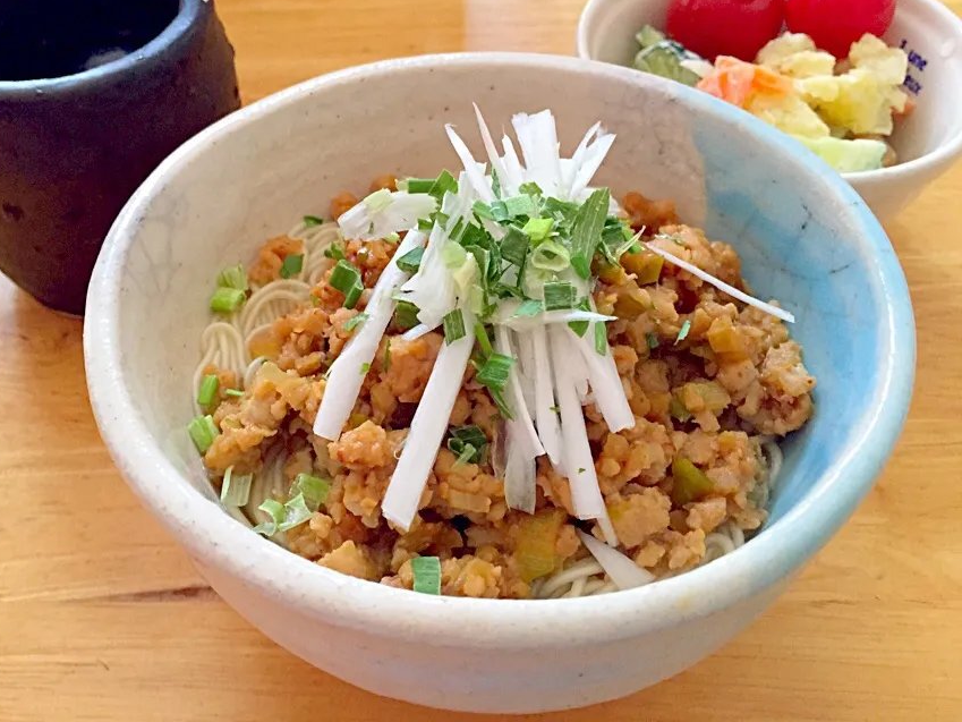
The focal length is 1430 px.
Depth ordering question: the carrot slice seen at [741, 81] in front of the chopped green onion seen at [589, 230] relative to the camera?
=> No.
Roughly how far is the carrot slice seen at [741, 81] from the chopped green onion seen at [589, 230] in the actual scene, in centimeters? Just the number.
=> 10.0
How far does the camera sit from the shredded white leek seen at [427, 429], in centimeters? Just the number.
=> 25.1
